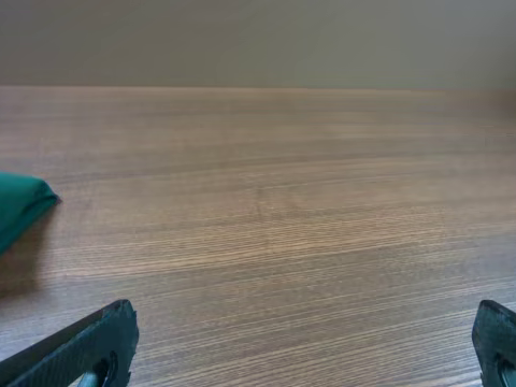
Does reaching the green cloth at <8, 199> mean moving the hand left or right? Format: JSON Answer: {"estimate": "left"}
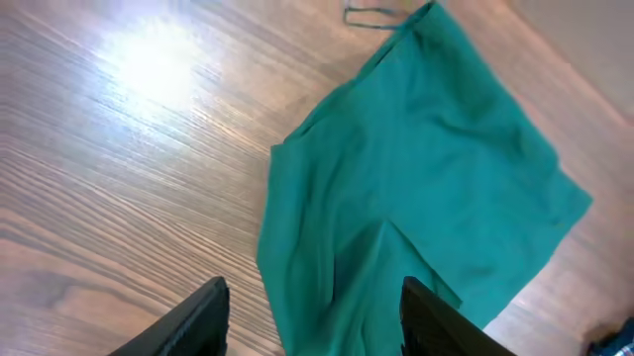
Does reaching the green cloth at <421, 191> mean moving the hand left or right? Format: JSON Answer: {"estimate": "right"}
